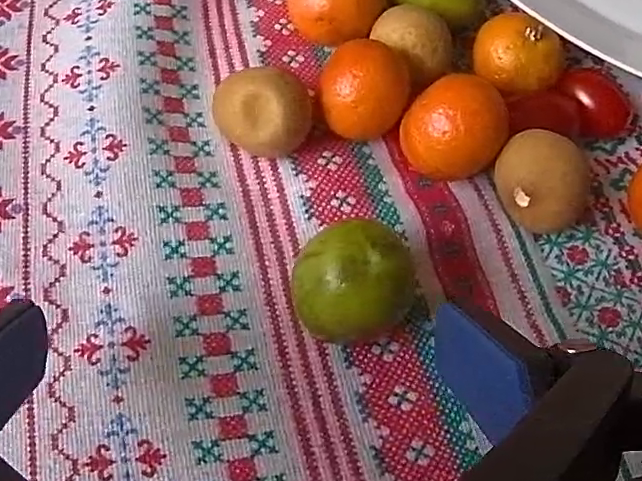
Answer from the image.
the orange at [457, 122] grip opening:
1.1 inches
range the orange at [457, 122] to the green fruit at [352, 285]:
2.4 inches
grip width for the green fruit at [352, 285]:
1.1 inches
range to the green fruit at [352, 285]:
6.4 inches
